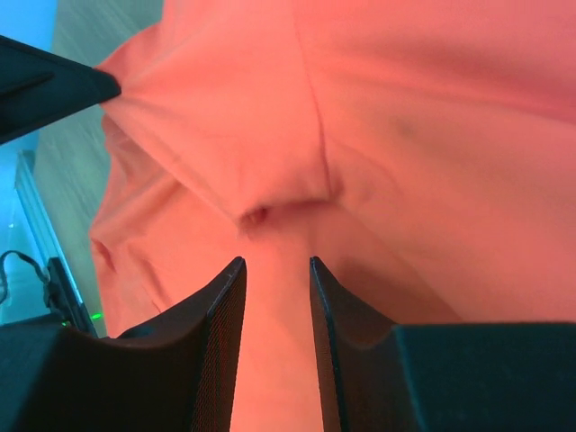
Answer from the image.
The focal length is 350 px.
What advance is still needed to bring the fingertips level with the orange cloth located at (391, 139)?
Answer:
2.8 centimeters
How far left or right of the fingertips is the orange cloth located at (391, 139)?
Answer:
Right 4.4 centimeters
